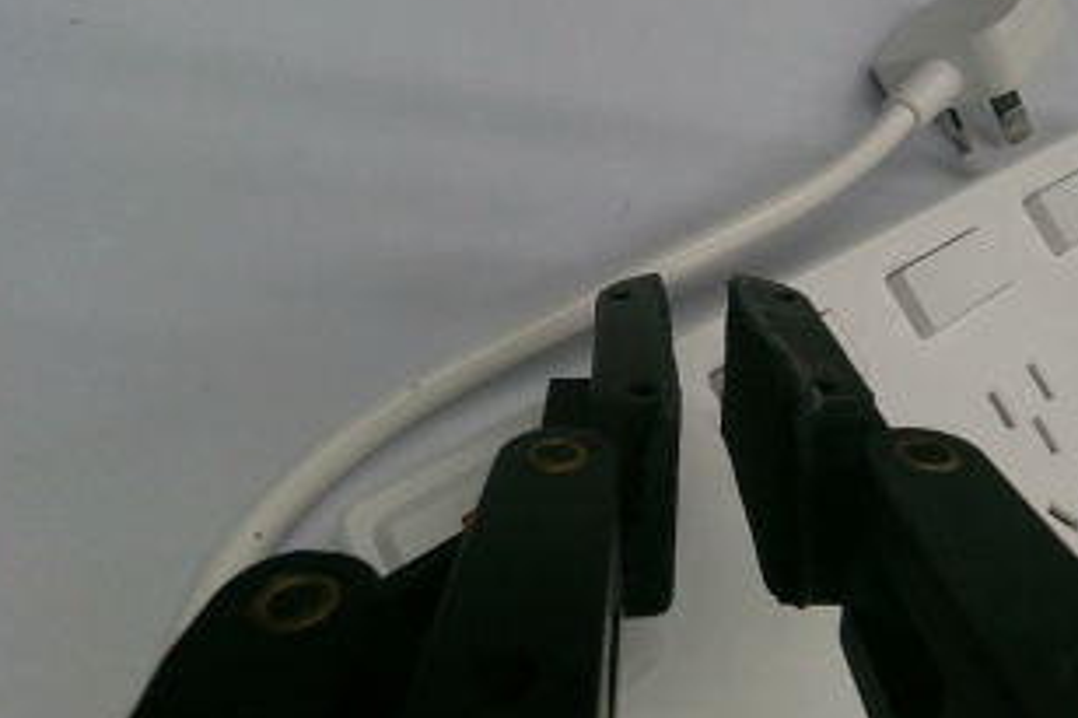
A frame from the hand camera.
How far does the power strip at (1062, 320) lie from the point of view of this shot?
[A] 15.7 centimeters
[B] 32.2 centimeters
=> A
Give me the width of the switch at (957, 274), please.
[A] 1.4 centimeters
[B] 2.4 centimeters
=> A
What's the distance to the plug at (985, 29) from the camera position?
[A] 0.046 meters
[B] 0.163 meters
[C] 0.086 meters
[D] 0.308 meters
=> B
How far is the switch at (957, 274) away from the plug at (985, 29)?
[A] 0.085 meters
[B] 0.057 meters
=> B
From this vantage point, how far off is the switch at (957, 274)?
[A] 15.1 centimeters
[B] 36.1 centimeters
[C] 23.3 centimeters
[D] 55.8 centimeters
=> A
